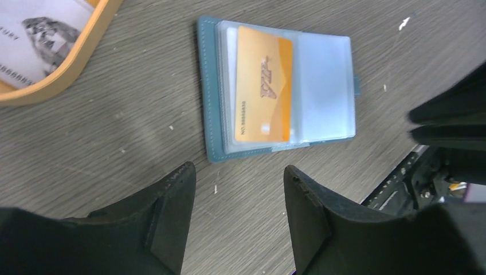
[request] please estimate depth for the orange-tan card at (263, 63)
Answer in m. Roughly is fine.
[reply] 0.19 m
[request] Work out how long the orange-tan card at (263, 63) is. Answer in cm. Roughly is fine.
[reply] 8 cm
